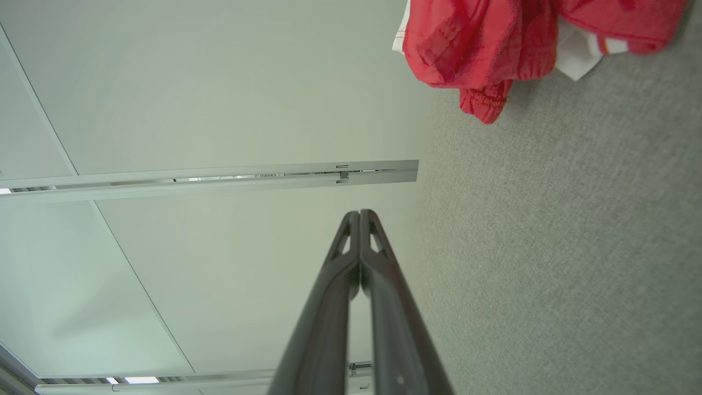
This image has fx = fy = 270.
Question: From this vantage point, how far off is pixel x=119, y=156?
Answer: 0.742 m.

Question: Pixel x=622, y=71 or pixel x=518, y=108, which one's closer?
Answer: Pixel x=622, y=71.

Question: Which sits closer to the camera, pixel x=570, y=37 or pixel x=115, y=82, in this frame?
Answer: Pixel x=570, y=37.

Question: Give me the range from the camera to pixel x=596, y=199.
Answer: 0.129 m.

Question: Estimate depth: pixel x=125, y=49.
Answer: 0.612 m.

Question: What's the as-the-crow-flies distance from pixel x=125, y=49 to pixel x=596, y=199?
Answer: 0.885 m.

